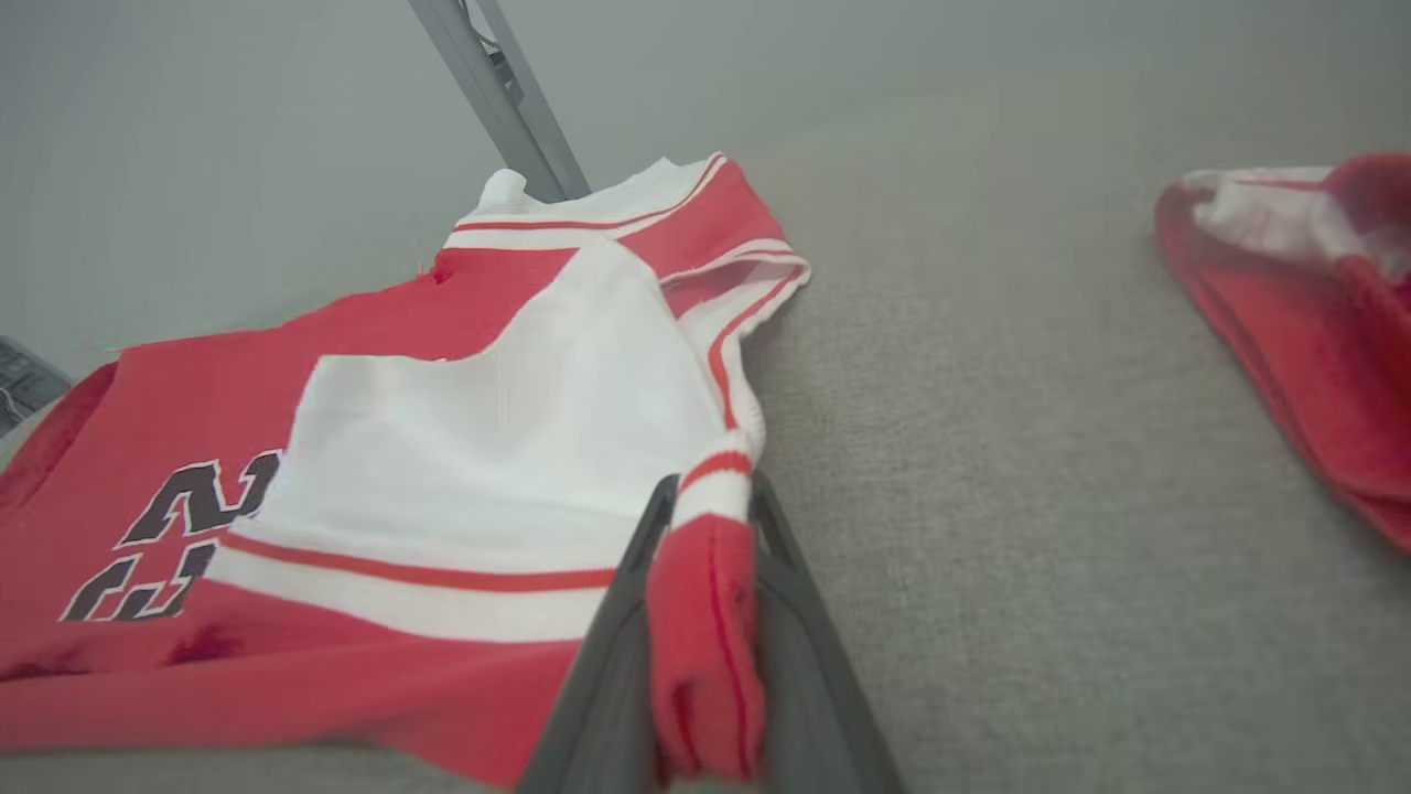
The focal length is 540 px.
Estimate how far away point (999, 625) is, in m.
0.108
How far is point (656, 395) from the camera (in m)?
0.148
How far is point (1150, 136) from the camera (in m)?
0.197
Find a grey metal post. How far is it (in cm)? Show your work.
Position in the image: (497, 87)
Edge pixels: (474, 110), (534, 75)
Apparent size = √((534 - 474)² + (110 - 75)²) = 69 px
Real size ≈ 7.1 cm
Distance from the camera = focal length · real size / apparent size = 540 · 7.1 / 69 = 55.6 cm
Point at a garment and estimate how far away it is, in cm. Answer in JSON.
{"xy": [497, 441], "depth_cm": 16.4}
